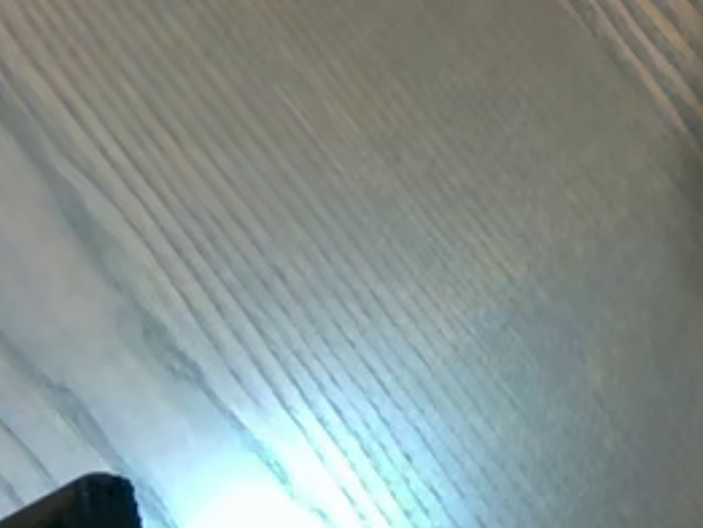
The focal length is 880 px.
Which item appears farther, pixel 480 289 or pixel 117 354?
pixel 117 354

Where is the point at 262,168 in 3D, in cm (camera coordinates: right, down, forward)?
(-3.1, -3.6, 33.9)

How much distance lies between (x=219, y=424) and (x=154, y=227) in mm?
77

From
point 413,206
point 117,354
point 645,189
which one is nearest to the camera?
point 645,189

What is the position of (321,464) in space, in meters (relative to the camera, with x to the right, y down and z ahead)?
(-0.009, 0.072, 0.331)

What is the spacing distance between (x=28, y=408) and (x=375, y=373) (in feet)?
0.429

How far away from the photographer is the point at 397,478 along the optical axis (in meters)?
0.325

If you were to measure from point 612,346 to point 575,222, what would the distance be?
0.154ft

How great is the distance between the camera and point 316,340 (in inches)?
13.11

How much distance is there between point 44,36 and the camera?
360 millimetres

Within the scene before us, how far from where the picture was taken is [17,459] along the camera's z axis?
0.359 m

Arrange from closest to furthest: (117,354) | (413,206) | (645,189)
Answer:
(645,189)
(413,206)
(117,354)

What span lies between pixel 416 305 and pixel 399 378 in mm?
27

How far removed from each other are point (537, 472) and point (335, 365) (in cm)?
8.3

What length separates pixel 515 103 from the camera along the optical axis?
1.040ft

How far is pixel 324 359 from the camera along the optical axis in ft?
1.089

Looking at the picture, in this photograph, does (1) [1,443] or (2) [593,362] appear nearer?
(2) [593,362]

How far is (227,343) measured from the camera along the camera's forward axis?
1.118 feet

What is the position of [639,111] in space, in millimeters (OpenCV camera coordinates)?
(105, -56, 306)

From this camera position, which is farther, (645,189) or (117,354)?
(117,354)

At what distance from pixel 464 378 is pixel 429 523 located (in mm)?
53

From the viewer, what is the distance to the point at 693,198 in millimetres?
301

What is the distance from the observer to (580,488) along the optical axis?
30.9 centimetres
